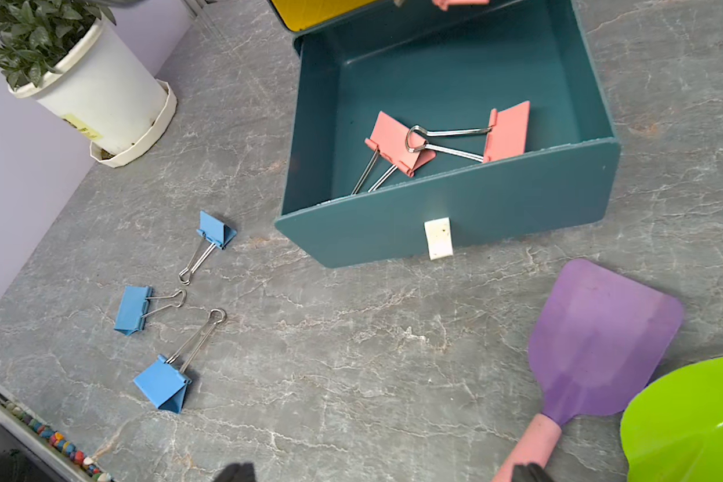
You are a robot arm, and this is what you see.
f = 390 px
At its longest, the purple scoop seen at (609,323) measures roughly 0.10 m.
